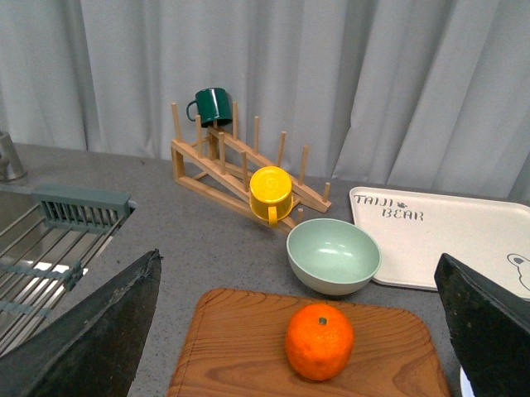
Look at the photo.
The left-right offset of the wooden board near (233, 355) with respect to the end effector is 0.047 m left.
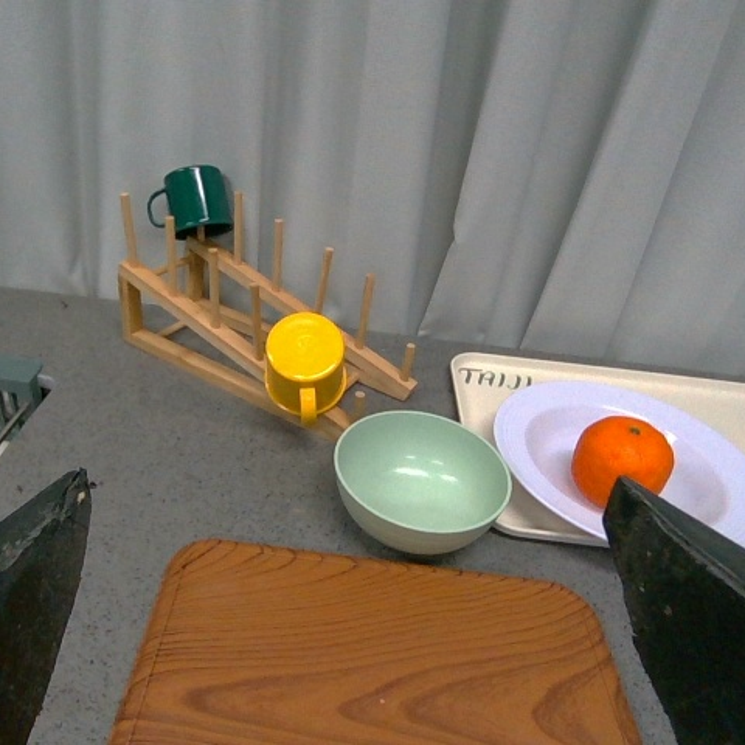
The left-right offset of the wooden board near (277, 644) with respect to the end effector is 0.015 m left.
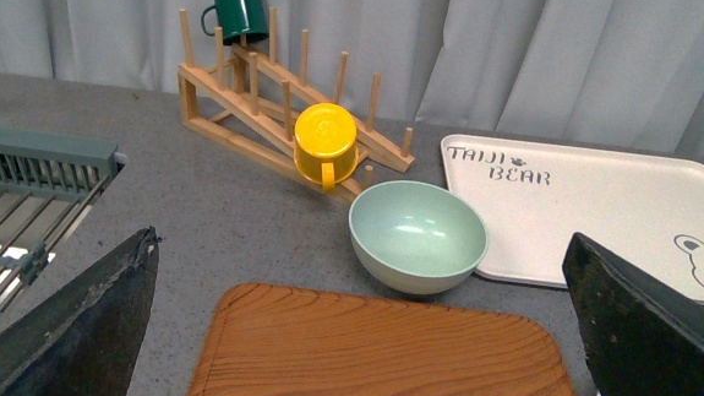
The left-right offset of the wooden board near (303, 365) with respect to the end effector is 0.017 m left.
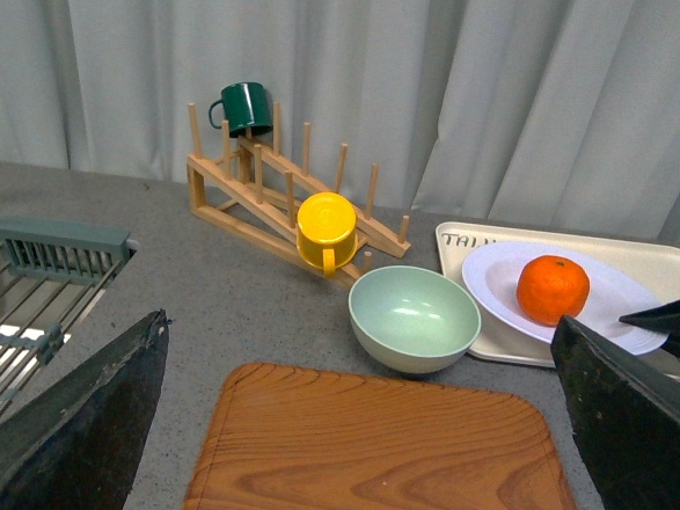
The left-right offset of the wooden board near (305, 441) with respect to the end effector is 0.017 m left.
